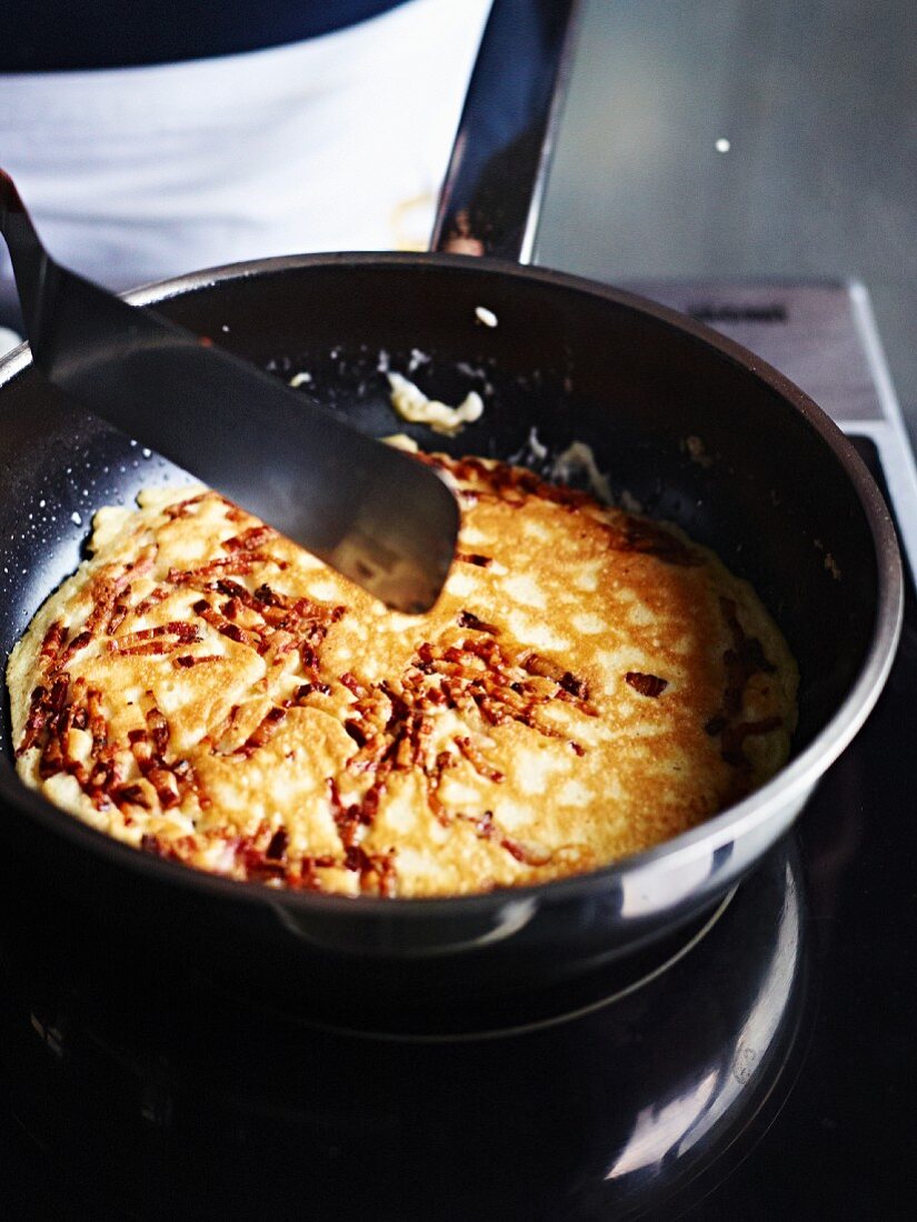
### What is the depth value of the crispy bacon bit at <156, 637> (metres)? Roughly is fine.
0.56 metres.

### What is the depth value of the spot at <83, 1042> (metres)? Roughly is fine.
0.48 metres.

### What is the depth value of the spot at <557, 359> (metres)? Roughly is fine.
0.61 metres.

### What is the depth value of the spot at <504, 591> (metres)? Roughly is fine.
0.57 metres.

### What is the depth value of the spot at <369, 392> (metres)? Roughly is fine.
0.63 metres.

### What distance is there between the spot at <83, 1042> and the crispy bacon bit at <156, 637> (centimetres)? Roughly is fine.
13 centimetres.

